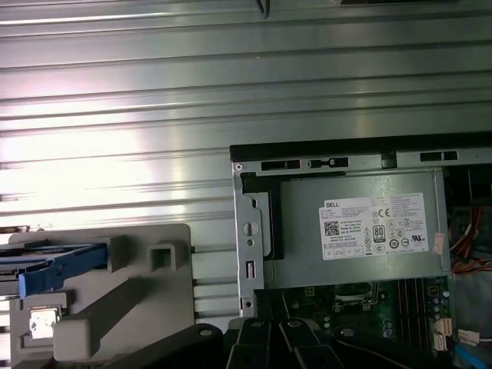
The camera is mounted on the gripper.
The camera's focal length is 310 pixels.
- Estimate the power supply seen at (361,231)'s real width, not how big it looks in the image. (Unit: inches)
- 3.0 inches
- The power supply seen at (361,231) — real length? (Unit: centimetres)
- 11.9 centimetres
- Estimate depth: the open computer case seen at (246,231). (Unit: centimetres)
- 20.2 centimetres
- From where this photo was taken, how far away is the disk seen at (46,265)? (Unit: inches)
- 9.3 inches
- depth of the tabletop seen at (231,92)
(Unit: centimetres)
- 38.2 centimetres
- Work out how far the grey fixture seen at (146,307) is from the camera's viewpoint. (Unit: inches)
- 14.3 inches
